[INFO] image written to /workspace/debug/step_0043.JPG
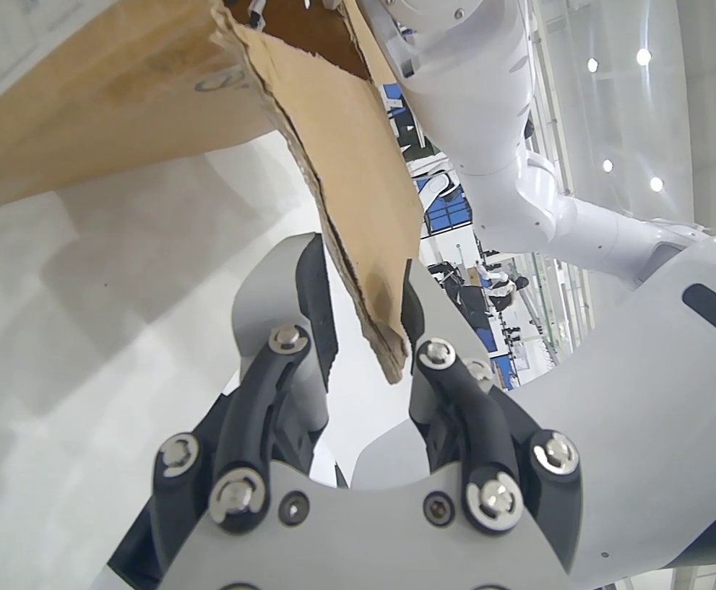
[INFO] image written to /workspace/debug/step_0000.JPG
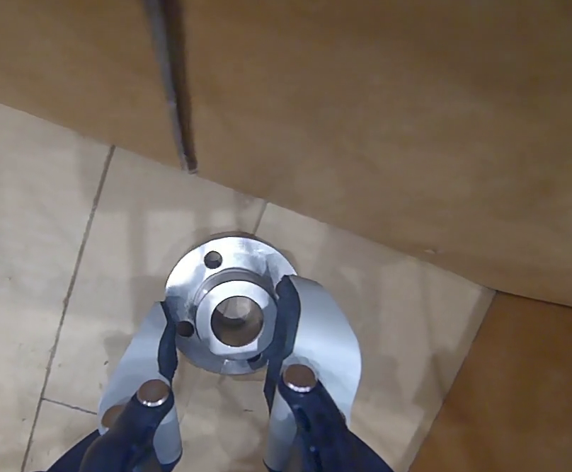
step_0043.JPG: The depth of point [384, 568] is 5.4 centimetres.
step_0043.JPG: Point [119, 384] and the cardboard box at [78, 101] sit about 16.3 centimetres from each other.
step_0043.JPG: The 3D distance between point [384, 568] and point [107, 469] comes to 19.3 centimetres.
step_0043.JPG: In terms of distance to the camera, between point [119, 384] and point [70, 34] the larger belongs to point [119, 384].
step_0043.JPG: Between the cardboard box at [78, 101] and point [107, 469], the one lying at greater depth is point [107, 469].
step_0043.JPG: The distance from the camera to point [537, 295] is 541.6 centimetres.
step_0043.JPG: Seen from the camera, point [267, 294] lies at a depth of 9.9 centimetres.
